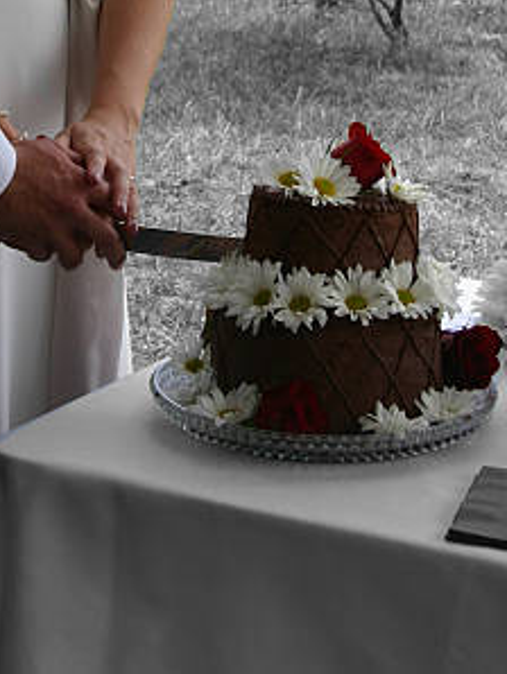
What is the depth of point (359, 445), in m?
3.21
